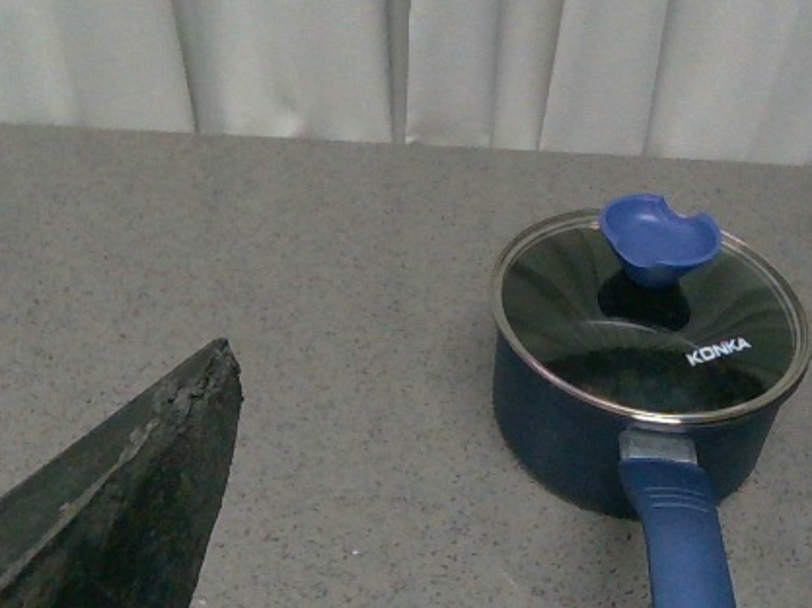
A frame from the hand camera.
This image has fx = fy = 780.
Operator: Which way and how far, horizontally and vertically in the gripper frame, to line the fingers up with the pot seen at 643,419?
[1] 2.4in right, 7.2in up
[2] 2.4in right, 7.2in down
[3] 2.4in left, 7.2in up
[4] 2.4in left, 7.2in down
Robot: 2
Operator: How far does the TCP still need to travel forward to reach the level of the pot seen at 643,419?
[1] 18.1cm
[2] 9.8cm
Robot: 1
